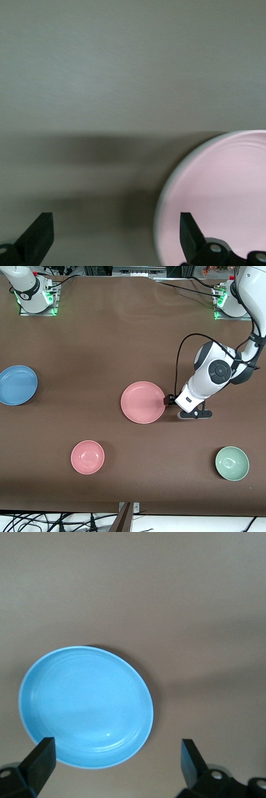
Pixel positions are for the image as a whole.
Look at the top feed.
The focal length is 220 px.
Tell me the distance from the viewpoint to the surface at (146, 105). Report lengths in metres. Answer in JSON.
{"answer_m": 0.222}
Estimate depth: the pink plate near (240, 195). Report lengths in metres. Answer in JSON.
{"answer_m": 0.246}
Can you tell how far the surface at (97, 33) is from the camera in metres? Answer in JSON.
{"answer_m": 0.206}
